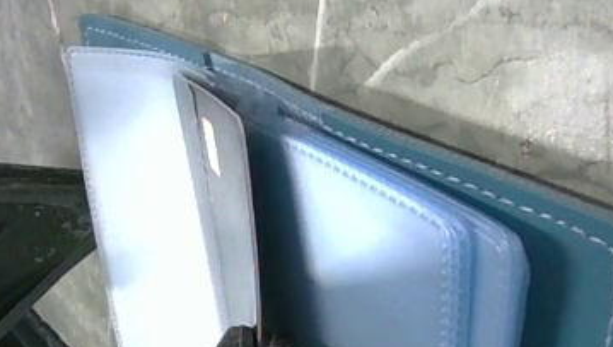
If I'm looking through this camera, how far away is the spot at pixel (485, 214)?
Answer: 4.1 inches
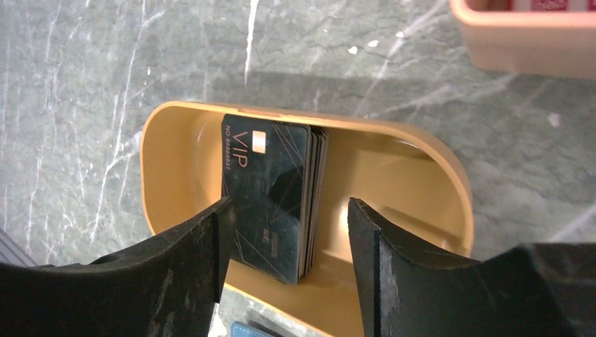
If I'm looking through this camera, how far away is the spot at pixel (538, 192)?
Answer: 5.1 inches
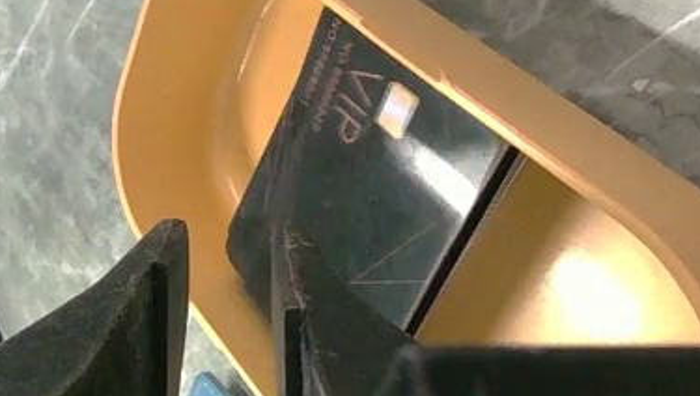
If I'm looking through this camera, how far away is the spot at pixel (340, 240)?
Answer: 8.1 inches
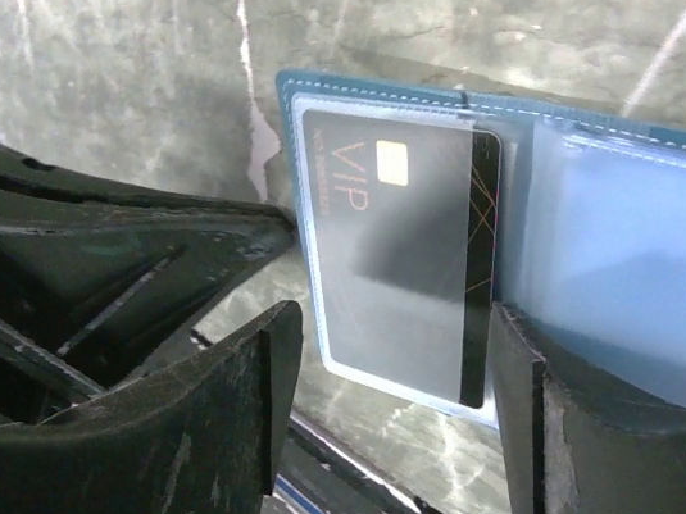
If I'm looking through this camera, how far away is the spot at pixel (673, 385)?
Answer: 4.5 inches
